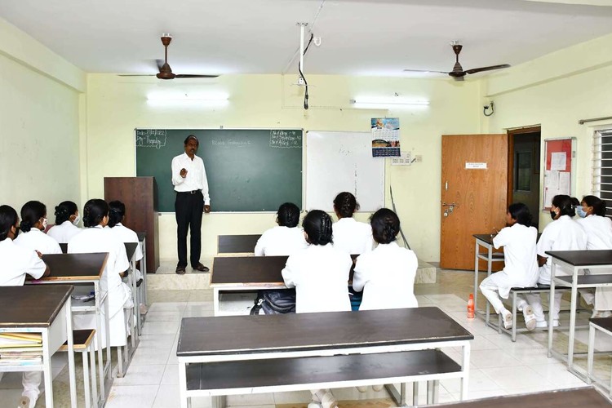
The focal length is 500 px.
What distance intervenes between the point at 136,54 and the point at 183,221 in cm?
200

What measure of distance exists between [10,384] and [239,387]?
218 cm

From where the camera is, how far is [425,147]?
725 cm

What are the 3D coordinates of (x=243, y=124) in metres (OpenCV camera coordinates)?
(-0.86, -1.10, 6.84)

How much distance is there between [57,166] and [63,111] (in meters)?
0.71

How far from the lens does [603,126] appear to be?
16.8 feet

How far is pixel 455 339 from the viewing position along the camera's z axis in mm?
2111

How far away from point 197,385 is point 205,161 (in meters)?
4.99

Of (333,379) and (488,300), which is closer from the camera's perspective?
(333,379)

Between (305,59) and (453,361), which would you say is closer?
(453,361)

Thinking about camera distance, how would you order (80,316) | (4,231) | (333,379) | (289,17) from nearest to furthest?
(333,379) < (4,231) < (80,316) < (289,17)

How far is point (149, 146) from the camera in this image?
673cm

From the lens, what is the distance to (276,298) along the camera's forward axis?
10.7 feet

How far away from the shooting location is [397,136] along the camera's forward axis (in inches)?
282

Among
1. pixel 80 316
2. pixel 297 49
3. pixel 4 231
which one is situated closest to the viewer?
pixel 4 231

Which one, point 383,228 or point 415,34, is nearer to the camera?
point 383,228

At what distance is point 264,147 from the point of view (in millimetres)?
6898

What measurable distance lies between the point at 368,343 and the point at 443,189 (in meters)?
5.47

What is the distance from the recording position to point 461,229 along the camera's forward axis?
7.03m

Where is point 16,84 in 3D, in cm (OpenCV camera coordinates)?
(-278, -115, 478)

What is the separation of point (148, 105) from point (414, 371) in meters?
5.59

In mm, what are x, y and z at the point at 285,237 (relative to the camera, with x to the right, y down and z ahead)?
(-163, 265, 3881)

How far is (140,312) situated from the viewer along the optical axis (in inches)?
181
